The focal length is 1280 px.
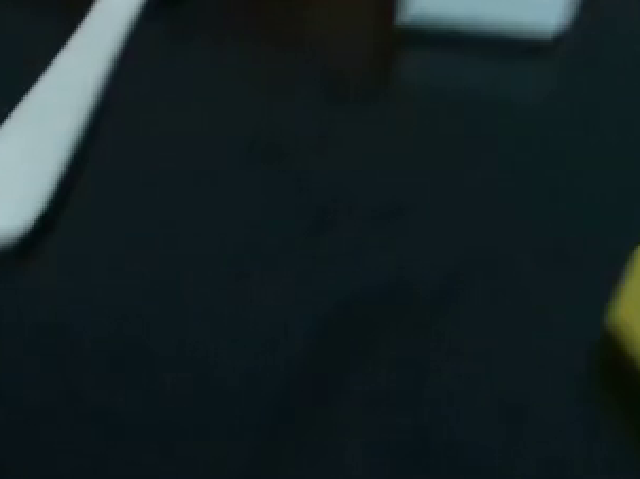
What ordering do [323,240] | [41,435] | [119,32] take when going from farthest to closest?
1. [119,32]
2. [323,240]
3. [41,435]

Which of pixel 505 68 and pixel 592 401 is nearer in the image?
pixel 592 401

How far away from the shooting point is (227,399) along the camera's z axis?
0.33 meters

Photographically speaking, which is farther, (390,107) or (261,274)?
(390,107)

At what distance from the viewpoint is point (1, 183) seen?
360mm

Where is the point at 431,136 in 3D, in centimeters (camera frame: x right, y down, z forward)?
(3.4, -3.1, 38.7)

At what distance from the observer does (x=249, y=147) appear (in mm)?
380

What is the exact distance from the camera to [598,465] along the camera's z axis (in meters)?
0.32

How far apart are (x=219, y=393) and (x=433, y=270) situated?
0.230ft

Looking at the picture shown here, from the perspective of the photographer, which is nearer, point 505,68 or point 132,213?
point 132,213

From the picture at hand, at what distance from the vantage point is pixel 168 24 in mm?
408

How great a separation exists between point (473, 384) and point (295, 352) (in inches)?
1.87

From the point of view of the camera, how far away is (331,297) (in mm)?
349

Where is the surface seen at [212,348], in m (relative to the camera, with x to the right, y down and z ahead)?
(-0.028, 0.028, 0.337)

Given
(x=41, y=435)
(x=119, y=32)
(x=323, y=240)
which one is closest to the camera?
(x=41, y=435)

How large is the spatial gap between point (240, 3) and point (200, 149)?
0.208 feet

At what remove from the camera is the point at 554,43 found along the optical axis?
1.364 feet

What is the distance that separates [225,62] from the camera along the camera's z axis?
15.74 inches

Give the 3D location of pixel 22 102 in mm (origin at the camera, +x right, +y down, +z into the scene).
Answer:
(-85, -39, 380)

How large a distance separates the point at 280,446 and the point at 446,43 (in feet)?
0.51

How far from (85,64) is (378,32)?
92 mm

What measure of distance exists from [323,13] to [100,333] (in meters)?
0.14

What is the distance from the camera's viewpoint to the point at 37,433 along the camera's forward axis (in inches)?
12.57
